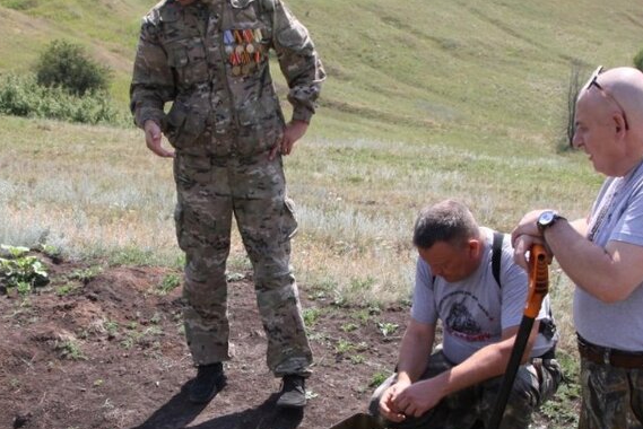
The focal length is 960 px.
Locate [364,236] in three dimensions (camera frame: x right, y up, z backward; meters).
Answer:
(0.45, -0.24, -10.12)

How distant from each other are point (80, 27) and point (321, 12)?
62.9ft

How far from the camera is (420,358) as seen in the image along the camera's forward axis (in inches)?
169

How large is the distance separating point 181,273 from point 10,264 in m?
1.22

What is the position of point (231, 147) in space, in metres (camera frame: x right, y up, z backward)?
(-0.48, 0.35, -5.06)

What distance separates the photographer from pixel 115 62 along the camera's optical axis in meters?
48.3

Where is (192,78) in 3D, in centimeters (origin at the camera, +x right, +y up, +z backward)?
(-68, 71, -504)

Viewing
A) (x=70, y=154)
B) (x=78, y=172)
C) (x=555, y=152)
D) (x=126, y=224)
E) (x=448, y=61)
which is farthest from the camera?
(x=448, y=61)

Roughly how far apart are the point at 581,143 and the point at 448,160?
21.0 metres

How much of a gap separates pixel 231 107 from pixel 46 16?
5683 cm

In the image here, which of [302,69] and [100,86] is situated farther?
[100,86]

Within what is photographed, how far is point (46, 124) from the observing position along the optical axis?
24.7 meters

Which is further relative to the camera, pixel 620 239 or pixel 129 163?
pixel 129 163

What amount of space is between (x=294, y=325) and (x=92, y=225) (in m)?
4.50

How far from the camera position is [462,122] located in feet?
172

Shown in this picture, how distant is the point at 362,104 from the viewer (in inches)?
2006

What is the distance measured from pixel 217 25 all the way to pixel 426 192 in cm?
1127

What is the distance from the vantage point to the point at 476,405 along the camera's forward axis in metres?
4.51

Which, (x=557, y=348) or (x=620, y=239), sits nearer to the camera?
(x=620, y=239)

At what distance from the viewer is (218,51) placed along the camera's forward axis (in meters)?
5.01

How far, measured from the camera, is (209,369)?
540 centimetres

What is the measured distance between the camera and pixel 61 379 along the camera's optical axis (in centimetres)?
553

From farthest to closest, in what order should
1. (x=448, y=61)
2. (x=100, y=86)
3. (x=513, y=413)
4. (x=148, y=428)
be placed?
(x=448, y=61), (x=100, y=86), (x=148, y=428), (x=513, y=413)
